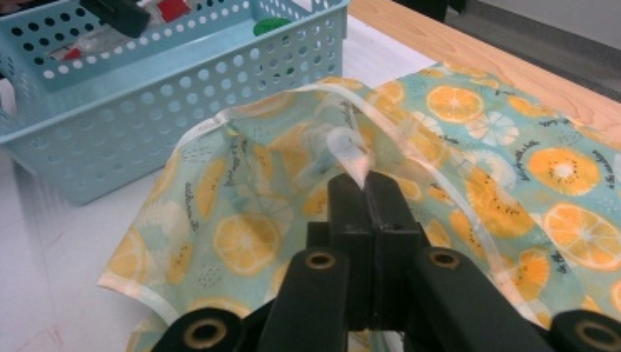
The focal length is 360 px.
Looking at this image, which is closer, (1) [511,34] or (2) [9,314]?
(2) [9,314]

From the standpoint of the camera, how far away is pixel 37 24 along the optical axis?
375mm

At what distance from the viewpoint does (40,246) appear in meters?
0.280

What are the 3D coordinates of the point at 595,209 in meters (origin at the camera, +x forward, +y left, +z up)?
(0.239, -0.196, -0.023)

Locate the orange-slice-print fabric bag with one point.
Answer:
(489, 189)

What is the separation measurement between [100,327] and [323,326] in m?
0.234

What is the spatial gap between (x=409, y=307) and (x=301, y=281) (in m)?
0.028

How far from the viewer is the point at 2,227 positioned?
29.7 centimetres

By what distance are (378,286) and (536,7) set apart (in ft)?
5.925

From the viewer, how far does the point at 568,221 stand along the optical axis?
0.236 m

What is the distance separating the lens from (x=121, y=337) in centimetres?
22.7

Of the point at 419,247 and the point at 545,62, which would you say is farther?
the point at 545,62

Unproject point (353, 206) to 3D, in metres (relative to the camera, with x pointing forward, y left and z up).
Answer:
(0.091, -0.011, -0.008)

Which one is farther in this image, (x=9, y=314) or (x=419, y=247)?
(x=9, y=314)

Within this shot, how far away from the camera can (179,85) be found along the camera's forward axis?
276 millimetres

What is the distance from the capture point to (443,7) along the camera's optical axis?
1292 mm

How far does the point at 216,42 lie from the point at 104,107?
230mm

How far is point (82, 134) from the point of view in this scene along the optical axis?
261 mm
